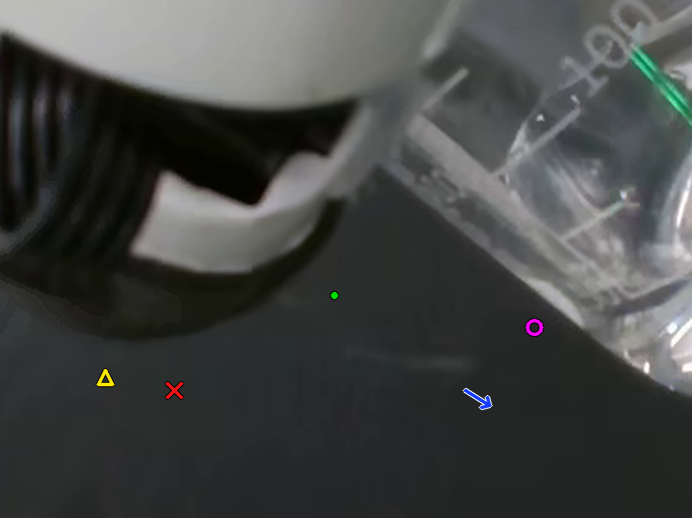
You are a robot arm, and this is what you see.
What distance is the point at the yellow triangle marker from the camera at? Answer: 45.5 cm
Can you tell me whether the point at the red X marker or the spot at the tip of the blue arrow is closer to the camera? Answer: the spot at the tip of the blue arrow
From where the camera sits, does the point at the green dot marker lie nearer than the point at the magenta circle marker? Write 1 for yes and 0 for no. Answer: 0
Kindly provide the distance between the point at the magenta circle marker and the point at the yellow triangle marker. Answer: 18.4 cm
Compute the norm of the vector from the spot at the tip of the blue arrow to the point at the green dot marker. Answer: 10.1 cm
